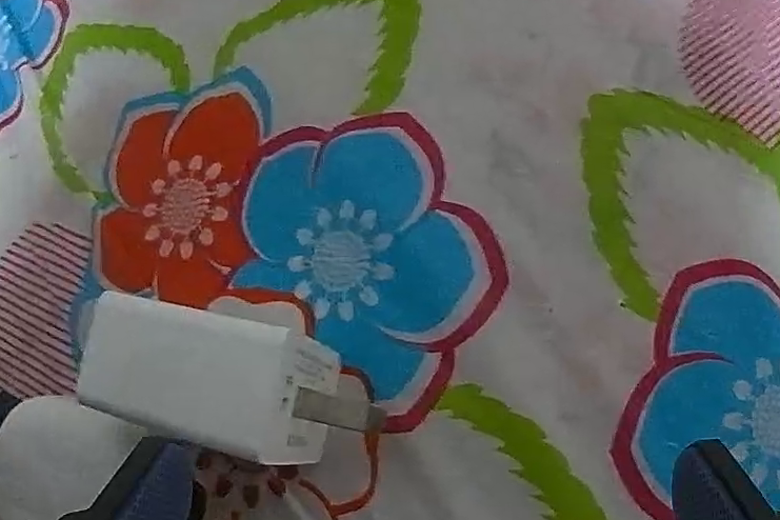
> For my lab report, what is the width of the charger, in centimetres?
I'd say 2.5cm.
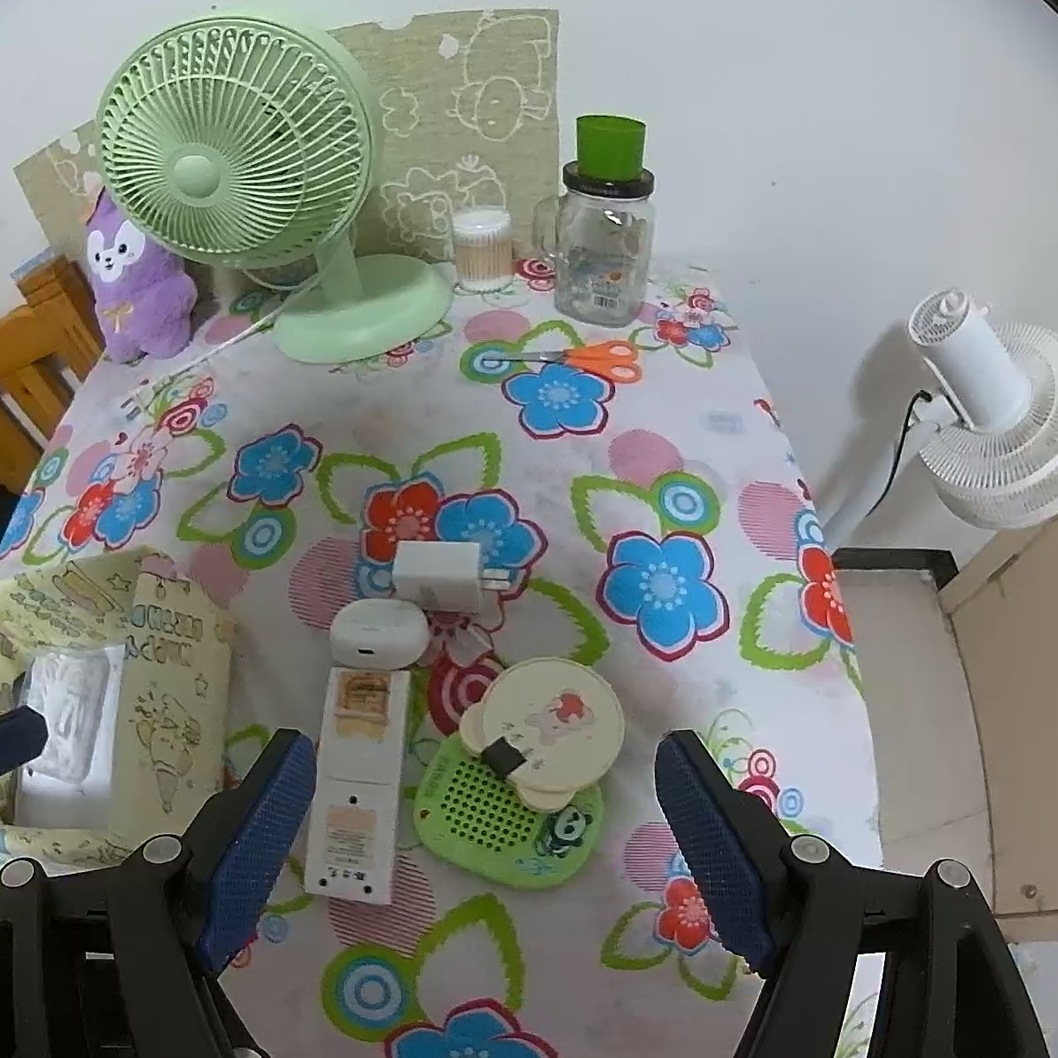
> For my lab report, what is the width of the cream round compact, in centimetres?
I'd say 7.4cm.
